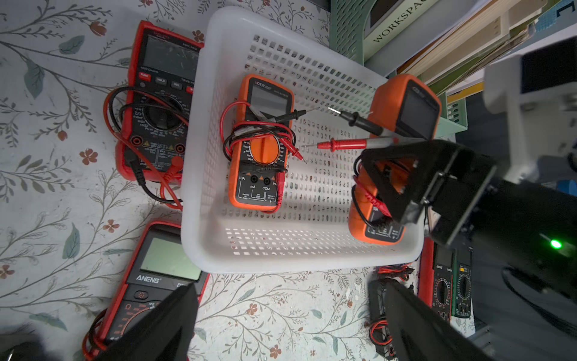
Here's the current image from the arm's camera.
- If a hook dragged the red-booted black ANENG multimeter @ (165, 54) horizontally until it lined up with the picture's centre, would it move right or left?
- Right
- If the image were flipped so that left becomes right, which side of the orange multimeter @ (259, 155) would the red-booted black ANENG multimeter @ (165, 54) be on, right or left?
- Right
